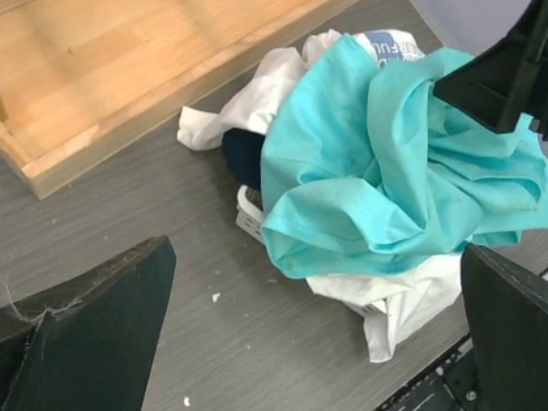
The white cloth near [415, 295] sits 38.8 centimetres from the gripper's fingertips.
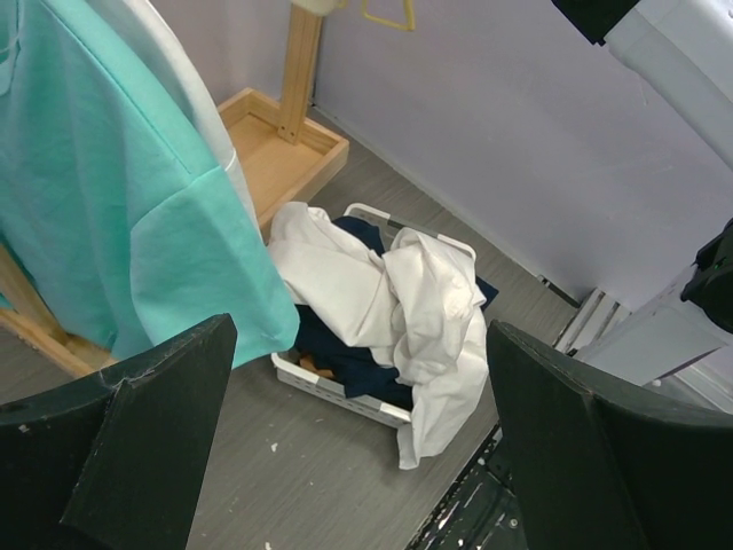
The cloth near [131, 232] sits 19.2 centimetres from the gripper's fingertips.
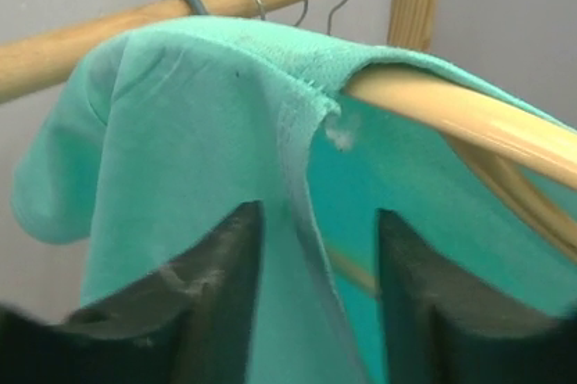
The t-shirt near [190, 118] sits 4.5 centimetres from the gripper's fingertips.
